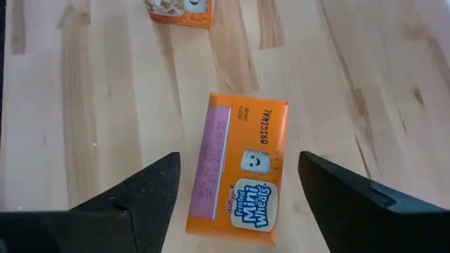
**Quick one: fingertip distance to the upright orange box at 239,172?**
about 0.2 inches

